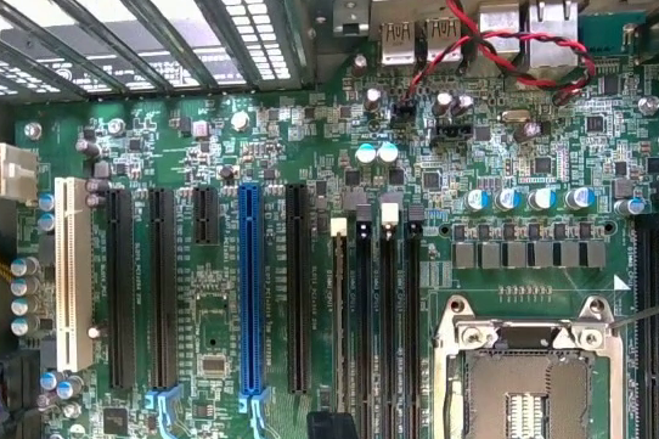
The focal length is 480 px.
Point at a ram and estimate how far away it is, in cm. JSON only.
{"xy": [338, 313], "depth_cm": 20.4}
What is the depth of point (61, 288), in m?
0.21
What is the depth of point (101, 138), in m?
0.22
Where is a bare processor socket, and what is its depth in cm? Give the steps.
Position in the image: (525, 418)
Endpoints: (433, 397), (623, 397)
Size in pixels = 623 - 433 = 190 px
Real size ~ 7.7 cm
Distance from the camera = focal length * real size / size in pixels = 480 * 7.7 / 190 = 19.5 cm
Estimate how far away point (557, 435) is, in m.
0.20
